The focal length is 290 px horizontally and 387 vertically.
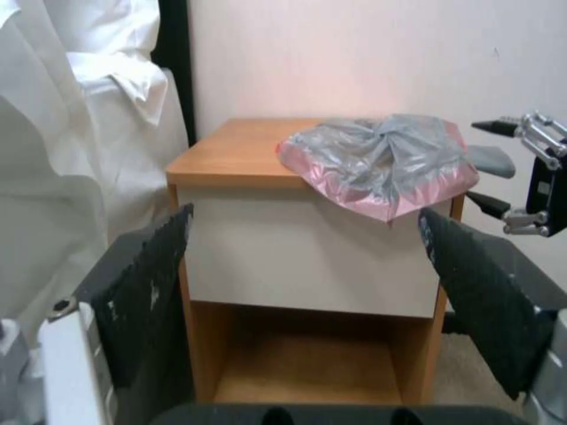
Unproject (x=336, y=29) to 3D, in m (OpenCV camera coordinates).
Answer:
(0.107, -0.285, 0.606)

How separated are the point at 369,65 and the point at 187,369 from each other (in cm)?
61.0

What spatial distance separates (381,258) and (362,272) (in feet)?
0.10

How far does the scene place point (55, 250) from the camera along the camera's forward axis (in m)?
0.24

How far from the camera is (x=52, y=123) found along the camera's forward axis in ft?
0.67

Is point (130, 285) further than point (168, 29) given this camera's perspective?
No

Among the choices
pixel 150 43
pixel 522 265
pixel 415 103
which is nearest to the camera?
pixel 522 265

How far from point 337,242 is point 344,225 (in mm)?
20

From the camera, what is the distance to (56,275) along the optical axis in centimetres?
24.9

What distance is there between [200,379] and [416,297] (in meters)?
0.37

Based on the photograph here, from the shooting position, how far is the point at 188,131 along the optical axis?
2.241ft

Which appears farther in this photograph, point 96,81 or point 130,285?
point 96,81

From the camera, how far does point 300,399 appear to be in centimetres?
56.6

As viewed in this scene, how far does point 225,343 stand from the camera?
0.62 metres

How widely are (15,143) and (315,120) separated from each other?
522 mm

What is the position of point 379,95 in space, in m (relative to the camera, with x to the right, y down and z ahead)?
(0.205, -0.188, 0.630)

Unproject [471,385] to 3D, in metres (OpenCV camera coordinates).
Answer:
(0.422, 0.296, 0.652)

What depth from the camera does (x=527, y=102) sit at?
1.946ft

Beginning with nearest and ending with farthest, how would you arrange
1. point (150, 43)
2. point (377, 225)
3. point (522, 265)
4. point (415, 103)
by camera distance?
point (522, 265) → point (377, 225) → point (150, 43) → point (415, 103)

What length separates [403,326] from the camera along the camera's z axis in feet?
1.82

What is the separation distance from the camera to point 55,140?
20.8cm

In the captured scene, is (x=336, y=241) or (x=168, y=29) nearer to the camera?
(x=336, y=241)

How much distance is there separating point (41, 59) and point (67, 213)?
96 millimetres
